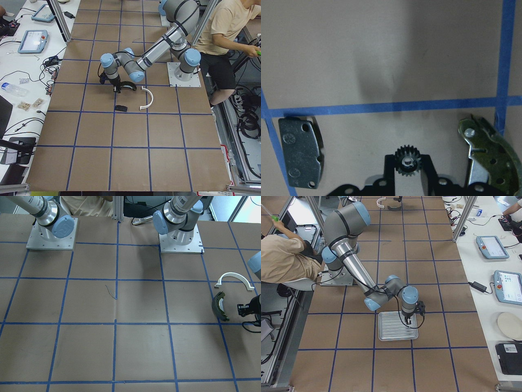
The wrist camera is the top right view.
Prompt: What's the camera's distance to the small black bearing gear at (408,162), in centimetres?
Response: 14.4 centimetres from the camera.

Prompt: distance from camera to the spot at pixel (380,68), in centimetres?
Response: It's roughly 17.4 centimetres from the lens.

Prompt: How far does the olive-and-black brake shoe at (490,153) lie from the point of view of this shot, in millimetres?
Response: 176 millimetres or so.

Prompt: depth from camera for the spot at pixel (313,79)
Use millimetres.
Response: Approximately 181 millimetres.

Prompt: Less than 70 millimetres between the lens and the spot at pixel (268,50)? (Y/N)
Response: N

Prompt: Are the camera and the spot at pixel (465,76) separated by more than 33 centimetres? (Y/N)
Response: N

